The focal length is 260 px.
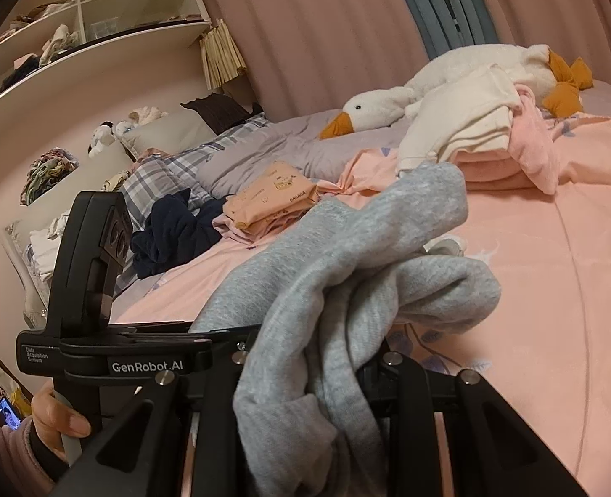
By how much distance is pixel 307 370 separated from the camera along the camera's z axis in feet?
0.255

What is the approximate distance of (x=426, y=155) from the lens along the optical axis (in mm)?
334

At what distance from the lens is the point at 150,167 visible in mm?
789

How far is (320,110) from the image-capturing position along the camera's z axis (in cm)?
127.8

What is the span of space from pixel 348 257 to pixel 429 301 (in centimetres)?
4.1

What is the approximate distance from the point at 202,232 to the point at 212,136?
0.801 m

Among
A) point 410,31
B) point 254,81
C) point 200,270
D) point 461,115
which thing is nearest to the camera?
point 461,115

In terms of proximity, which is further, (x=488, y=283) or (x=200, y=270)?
(x=200, y=270)

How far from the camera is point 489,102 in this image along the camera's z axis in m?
0.241

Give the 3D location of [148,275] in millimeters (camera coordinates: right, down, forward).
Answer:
(-418, 72, 591)

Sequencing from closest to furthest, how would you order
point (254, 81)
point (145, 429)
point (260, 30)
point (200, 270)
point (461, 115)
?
point (145, 429) < point (461, 115) < point (200, 270) < point (260, 30) < point (254, 81)

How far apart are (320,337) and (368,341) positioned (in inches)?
0.66

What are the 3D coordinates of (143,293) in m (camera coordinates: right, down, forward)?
(-0.383, 0.108, 0.518)

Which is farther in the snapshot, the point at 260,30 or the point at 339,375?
the point at 260,30

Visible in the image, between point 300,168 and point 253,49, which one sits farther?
point 253,49

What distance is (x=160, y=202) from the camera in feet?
1.741

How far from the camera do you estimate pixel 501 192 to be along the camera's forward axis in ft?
0.975

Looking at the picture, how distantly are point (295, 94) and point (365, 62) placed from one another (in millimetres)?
457

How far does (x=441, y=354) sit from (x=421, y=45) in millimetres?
1218

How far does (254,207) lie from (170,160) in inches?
27.81

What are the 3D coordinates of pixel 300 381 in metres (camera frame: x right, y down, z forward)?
(-0.002, 0.040, 0.070)

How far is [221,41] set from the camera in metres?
1.083

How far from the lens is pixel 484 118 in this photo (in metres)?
0.246
